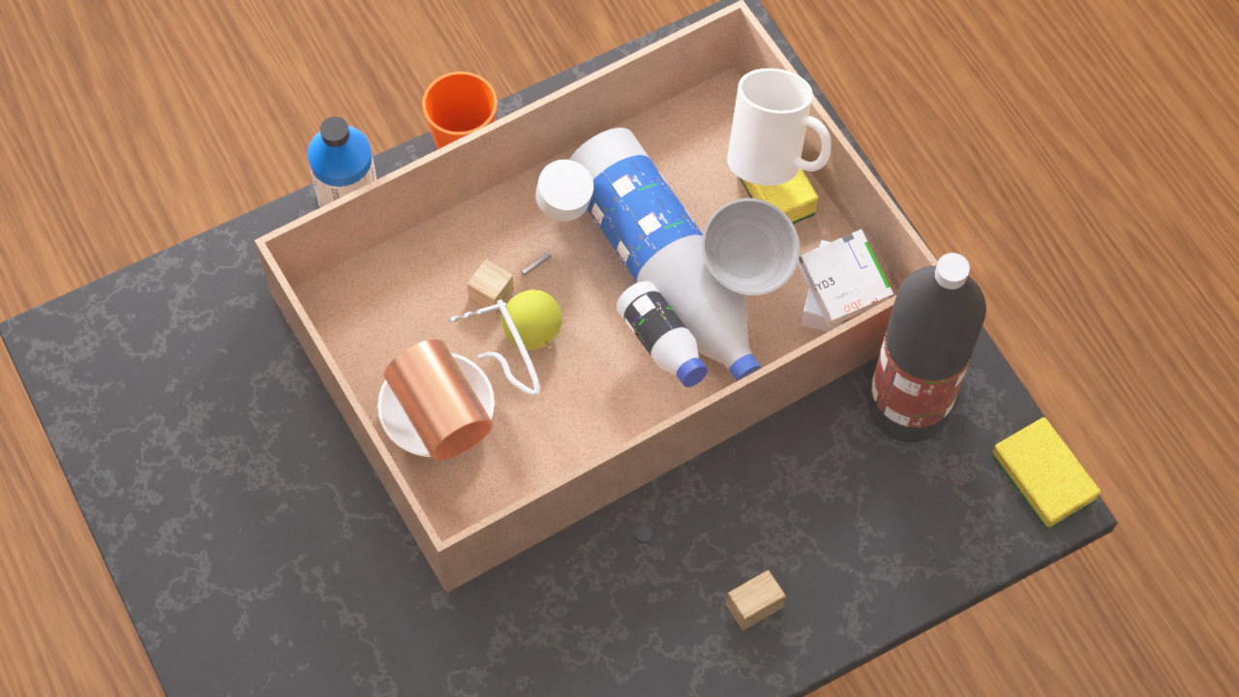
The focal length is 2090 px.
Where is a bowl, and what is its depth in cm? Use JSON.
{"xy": [750, 246], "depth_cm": 222.2}
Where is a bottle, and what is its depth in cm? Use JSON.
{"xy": [340, 160], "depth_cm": 221.2}
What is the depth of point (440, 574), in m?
2.101
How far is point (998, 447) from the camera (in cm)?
218.5
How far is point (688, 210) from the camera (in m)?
2.332
